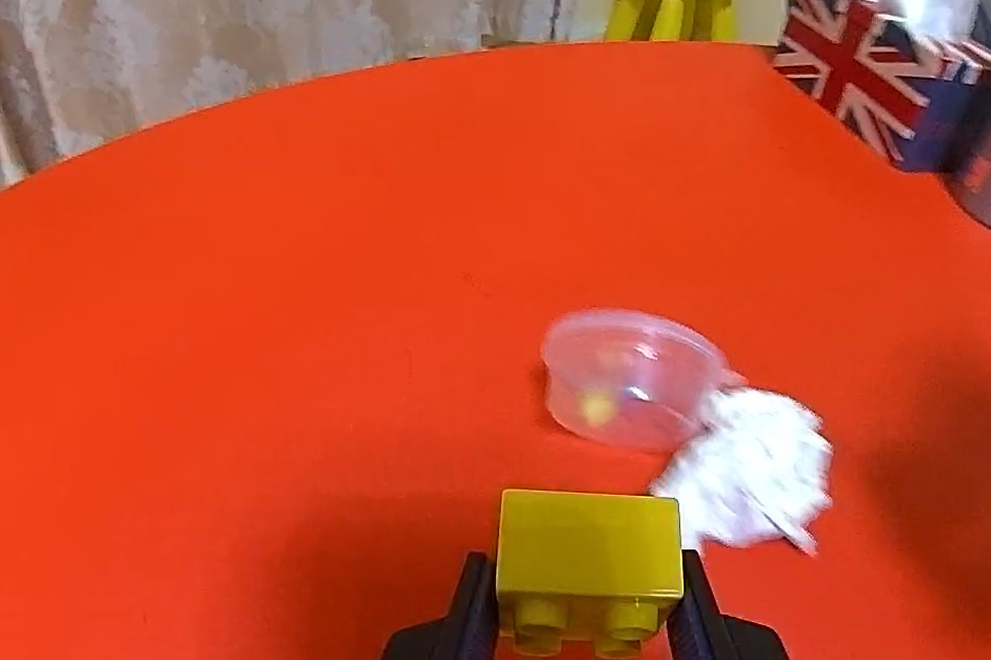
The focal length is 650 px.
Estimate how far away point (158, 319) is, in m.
0.24
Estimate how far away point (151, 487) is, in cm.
19.5
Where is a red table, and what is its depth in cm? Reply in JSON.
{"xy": [260, 294], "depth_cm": 25.5}
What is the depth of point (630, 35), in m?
1.40
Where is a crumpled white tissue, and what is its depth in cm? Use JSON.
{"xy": [750, 467], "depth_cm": 20.9}
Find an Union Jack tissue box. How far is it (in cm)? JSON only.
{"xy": [887, 62], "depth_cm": 36.3}
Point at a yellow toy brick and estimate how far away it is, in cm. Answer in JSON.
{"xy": [589, 562], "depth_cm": 10.7}
